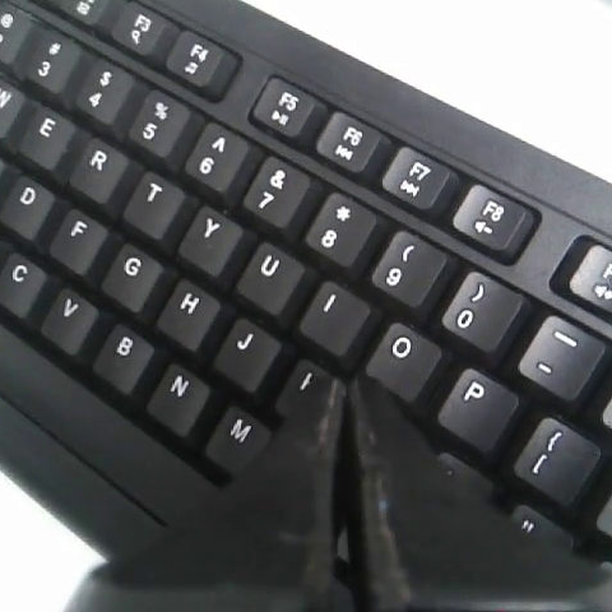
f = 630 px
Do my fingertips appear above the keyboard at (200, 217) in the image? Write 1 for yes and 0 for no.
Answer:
0
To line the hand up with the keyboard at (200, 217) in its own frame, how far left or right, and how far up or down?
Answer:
left 1.4 inches and up 1.3 inches
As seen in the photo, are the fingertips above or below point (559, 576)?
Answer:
above
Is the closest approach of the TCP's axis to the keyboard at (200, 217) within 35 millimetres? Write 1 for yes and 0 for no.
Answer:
0
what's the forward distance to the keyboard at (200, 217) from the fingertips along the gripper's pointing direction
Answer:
2.2 inches
